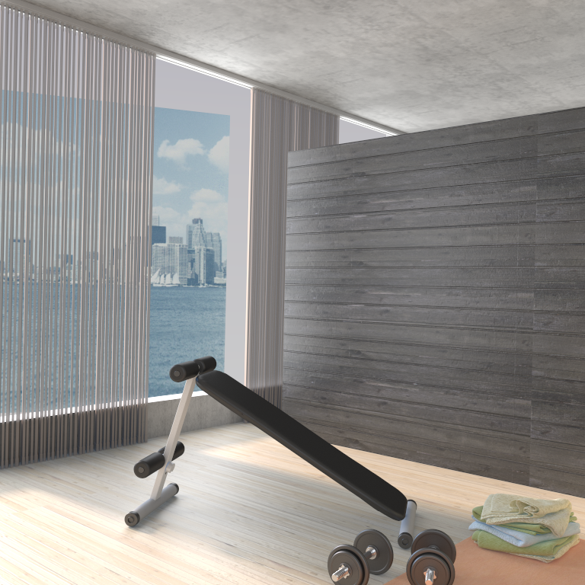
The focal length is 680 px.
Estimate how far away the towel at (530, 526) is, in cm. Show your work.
Edges: (472, 515), (575, 521)
True size ~ 46.2 cm
Apparent size = sqrt((575 - 472)**2 + (521 - 515)**2) = 103 px
Distance from the camera = focal length * true size / apparent size = 680 * 46.2 / 103 = 305.0 cm
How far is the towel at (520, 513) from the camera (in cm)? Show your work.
Edges: (483, 504), (569, 518)
True size ~ 38.7 cm
Apparent size = sqrt((569 - 483)**2 + (518 - 504)**2) = 87 px
Distance from the camera = focal length * true size / apparent size = 680 * 38.7 / 87 = 302.5 cm
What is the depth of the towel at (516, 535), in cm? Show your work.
Edges: (468, 529), (578, 531)
True size ~ 49.3 cm
Apparent size = sqrt((578 - 468)**2 + (531 - 529)**2) = 110 px
Distance from the camera = focal length * true size / apparent size = 680 * 49.3 / 110 = 304.8 cm
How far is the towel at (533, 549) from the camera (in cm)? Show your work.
Edges: (472, 536), (571, 541)
True size ~ 44.2 cm
Apparent size = sqrt((571 - 472)**2 + (541 - 536)**2) = 99 px
Distance from the camera = focal length * true size / apparent size = 680 * 44.2 / 99 = 303.6 cm
